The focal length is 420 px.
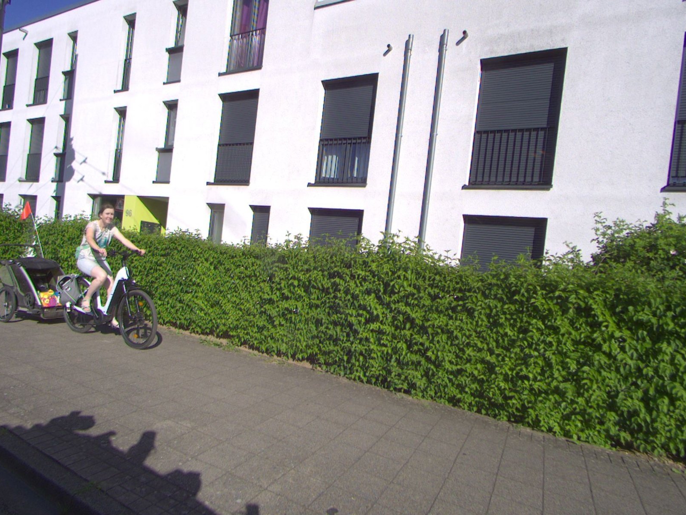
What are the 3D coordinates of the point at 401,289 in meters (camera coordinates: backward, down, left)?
(-4.78, 0.34, -0.64)

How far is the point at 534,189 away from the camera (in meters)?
7.63

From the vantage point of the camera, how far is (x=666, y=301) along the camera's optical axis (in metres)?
3.71

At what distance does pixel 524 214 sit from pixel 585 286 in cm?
394

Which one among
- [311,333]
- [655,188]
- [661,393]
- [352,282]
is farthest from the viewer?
[655,188]

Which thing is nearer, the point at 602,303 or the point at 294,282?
the point at 602,303

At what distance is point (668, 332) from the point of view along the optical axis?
12.3ft

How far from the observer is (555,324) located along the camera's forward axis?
409cm

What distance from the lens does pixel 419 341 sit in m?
4.68

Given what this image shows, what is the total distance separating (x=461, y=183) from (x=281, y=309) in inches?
176

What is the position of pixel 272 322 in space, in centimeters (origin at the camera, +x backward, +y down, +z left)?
(-581, 87, 98)

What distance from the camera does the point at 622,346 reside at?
3904 millimetres

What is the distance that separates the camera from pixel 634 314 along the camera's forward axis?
12.5ft

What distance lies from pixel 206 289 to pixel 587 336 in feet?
16.1

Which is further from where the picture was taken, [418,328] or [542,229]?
[542,229]

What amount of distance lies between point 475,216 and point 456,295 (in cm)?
393

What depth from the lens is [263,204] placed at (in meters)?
10.4

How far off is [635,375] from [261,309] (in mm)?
4244

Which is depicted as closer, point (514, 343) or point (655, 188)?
point (514, 343)

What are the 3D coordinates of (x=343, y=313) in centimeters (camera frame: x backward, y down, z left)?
(-522, 67, 0)

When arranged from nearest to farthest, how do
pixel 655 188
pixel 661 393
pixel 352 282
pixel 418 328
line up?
pixel 661 393 < pixel 418 328 < pixel 352 282 < pixel 655 188

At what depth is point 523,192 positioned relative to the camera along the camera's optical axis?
772cm

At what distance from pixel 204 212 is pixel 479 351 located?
8.86m
